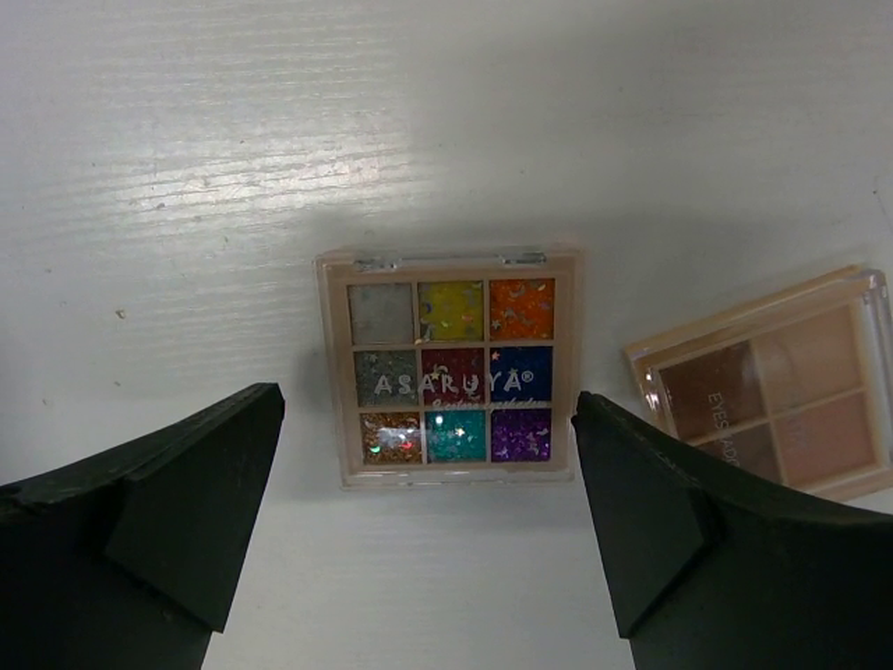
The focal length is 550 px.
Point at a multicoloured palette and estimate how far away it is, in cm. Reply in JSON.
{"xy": [449, 367], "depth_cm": 15.6}
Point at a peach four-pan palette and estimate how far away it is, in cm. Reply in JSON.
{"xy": [769, 397], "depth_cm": 15.8}
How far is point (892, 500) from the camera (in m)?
0.17
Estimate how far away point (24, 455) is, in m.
0.17
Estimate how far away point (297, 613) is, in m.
0.19
